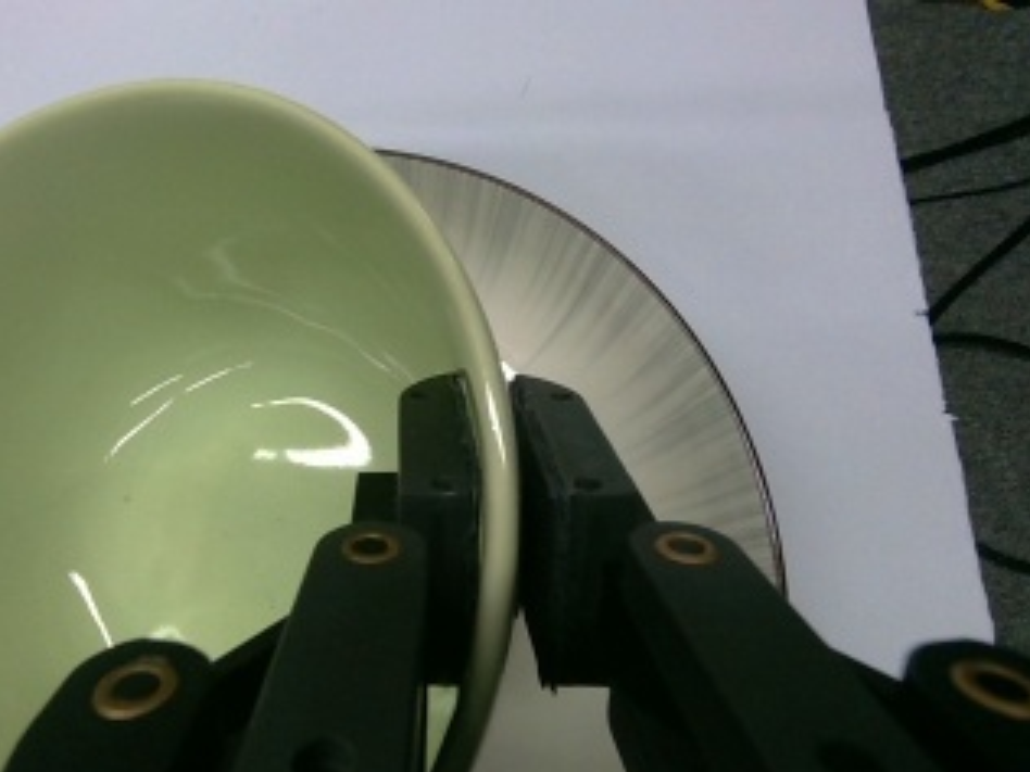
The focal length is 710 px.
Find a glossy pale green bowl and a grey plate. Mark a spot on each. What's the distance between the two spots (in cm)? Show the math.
Glossy pale green bowl: pixel (105, 441), depth ≈ 17.1 cm
Grey plate: pixel (647, 363), depth ≈ 13.6 cm
Offset in the image plane ≈ 12.1 cm
Depth offset = 17.1 - 13.6 = 3.5 cm
Straight-line distance = √(offset in the image plane² + depth offset²) = √(12.1² + 3.5²) = 12.6 cm
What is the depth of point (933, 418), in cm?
14.7
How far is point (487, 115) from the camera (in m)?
0.188
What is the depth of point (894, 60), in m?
0.954
